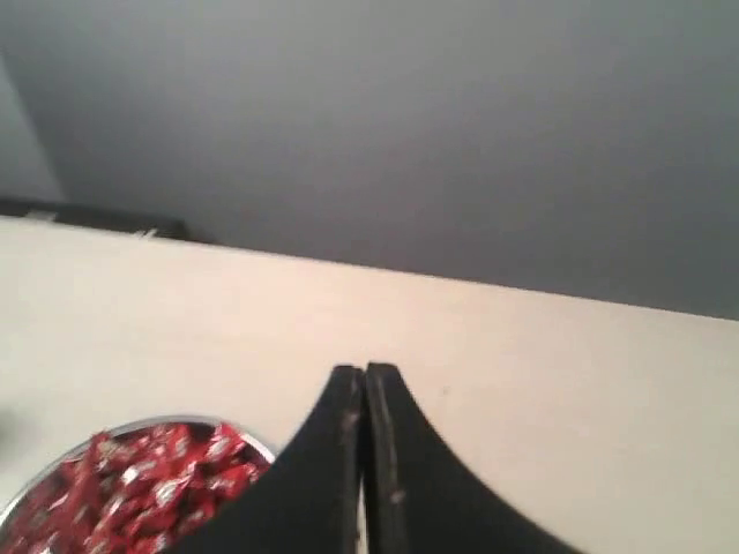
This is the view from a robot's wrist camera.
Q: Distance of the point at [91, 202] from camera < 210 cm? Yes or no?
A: Yes.
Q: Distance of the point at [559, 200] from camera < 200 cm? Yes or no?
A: Yes.
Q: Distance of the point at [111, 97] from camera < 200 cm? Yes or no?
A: Yes.
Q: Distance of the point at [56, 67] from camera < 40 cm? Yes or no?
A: No.
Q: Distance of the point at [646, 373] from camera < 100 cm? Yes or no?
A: Yes.
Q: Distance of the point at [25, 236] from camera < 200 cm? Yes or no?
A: Yes.
